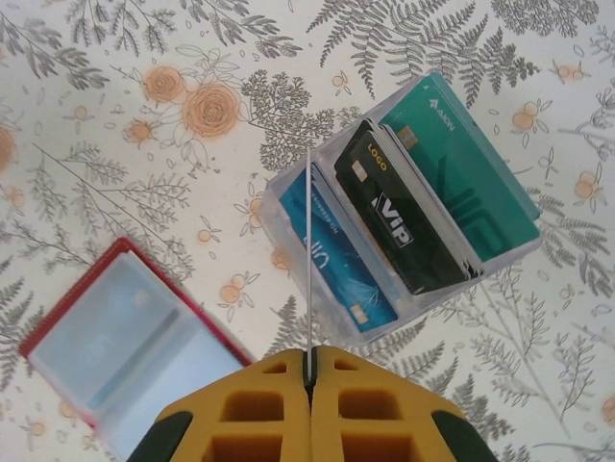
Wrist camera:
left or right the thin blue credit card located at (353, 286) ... right
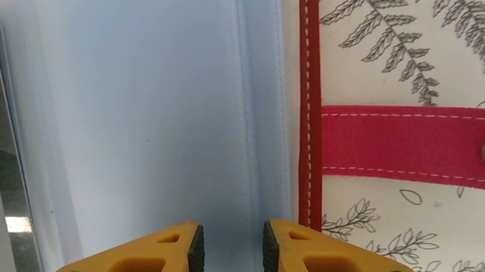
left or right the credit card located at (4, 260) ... left
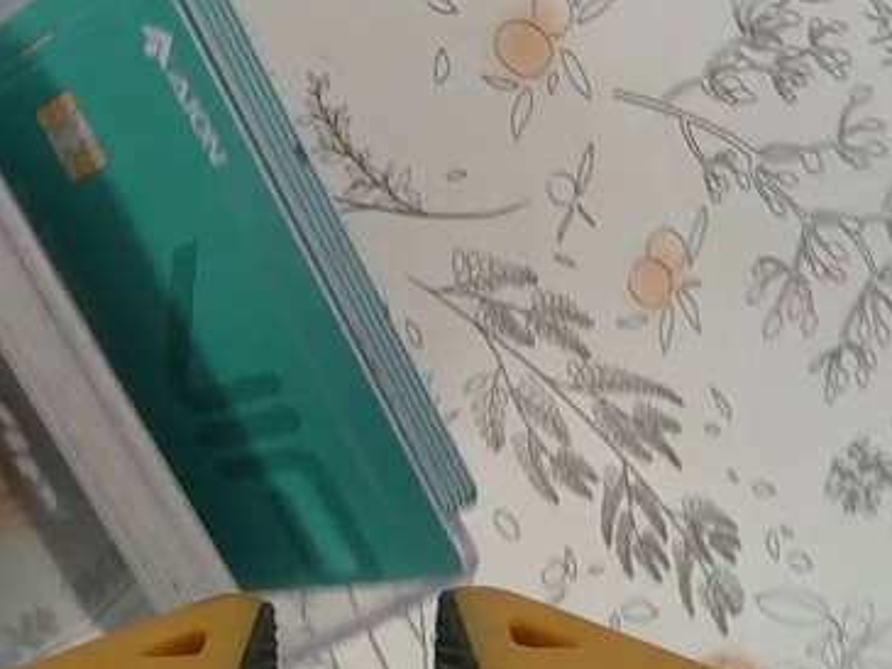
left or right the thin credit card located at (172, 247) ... left
